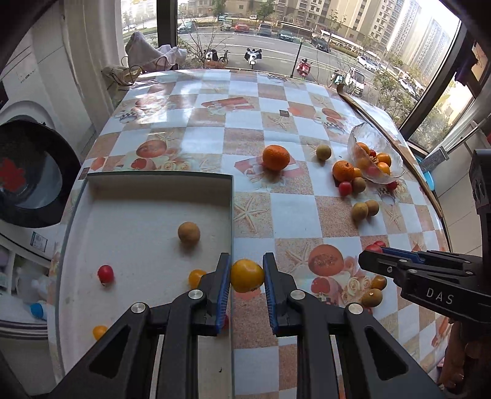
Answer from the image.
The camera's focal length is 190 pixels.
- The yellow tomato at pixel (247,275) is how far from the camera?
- It's roughly 10.3 centimeters from the lens.
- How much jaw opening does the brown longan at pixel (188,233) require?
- Looks like 2.4 centimeters.
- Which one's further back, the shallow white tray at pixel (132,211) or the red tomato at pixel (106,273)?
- The shallow white tray, it's more distant.
